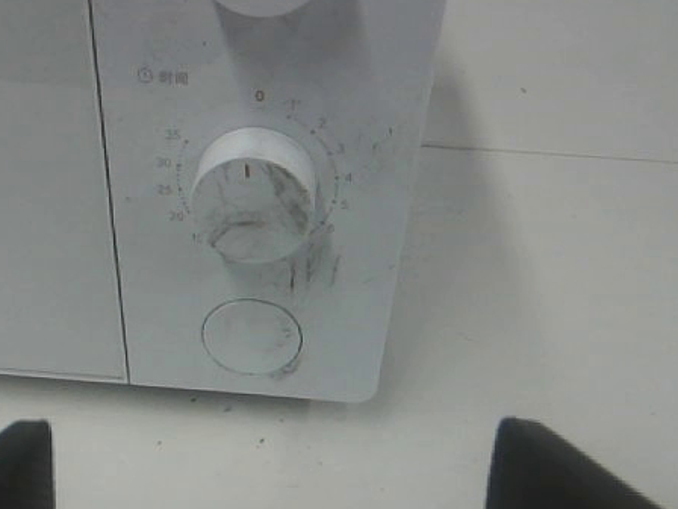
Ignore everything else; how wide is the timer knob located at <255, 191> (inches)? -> 1.3 in
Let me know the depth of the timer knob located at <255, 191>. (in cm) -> 21.2 cm
